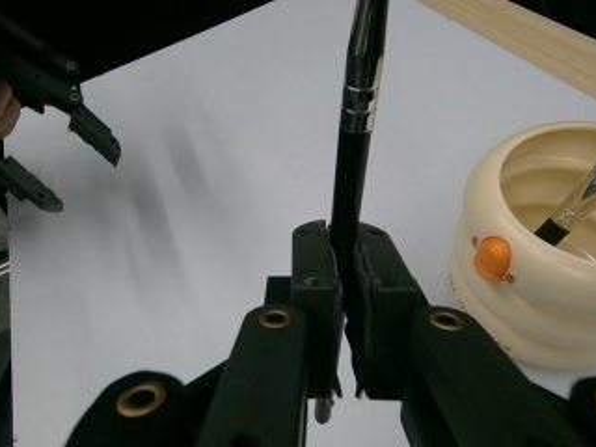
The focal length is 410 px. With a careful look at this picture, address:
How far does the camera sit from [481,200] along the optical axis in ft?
0.608

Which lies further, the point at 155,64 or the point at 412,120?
the point at 155,64

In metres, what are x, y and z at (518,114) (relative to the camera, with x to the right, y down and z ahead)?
(0.187, -0.092, 0.341)

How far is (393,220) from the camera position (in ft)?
0.988

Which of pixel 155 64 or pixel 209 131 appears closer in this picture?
pixel 209 131

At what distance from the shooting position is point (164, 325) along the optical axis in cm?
28.9

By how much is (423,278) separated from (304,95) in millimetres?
232

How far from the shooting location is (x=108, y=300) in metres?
0.311

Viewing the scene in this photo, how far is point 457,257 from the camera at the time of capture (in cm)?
22.3

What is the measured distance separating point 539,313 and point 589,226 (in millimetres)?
93

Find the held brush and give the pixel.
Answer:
(352, 140)

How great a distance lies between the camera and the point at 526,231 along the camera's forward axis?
0.168 metres

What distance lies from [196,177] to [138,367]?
173 mm

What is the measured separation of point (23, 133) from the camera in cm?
47.3

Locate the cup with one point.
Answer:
(572, 280)

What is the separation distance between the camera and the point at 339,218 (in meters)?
0.094

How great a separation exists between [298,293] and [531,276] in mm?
130

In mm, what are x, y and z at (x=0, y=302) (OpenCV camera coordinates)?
(-826, 220, 1114)

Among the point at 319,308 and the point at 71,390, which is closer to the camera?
the point at 319,308
